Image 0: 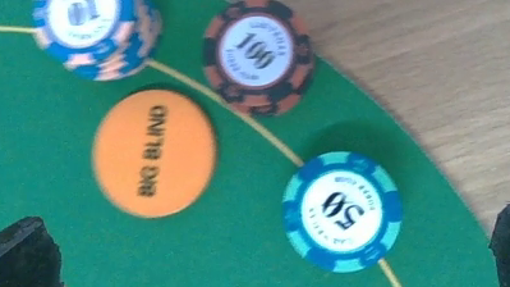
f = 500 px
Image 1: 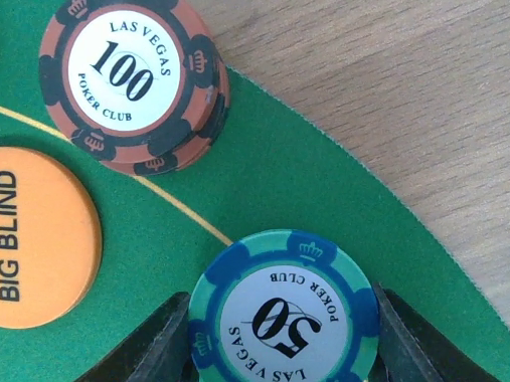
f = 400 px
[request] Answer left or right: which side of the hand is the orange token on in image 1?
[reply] Left.
